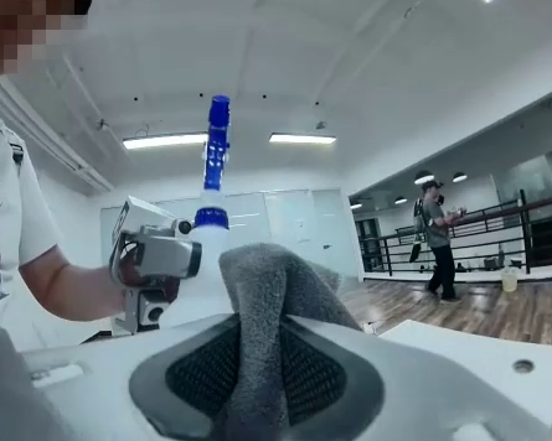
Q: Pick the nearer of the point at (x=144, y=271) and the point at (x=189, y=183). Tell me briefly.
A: The point at (x=144, y=271).
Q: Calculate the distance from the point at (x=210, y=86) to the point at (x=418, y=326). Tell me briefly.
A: About 338cm apart.
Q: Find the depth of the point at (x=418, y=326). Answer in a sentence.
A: It's roughly 59cm from the lens.
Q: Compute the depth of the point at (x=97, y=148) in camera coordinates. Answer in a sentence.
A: The point at (x=97, y=148) sits about 247cm away.
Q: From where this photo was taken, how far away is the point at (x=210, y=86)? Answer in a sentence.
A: That's 236cm.
